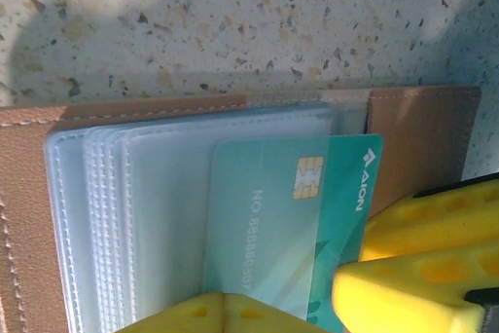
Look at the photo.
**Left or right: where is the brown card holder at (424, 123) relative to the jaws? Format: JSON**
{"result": "right"}

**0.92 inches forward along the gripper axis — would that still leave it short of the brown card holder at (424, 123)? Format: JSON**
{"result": true}

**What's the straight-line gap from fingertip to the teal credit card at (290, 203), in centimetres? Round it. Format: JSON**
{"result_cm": 3}

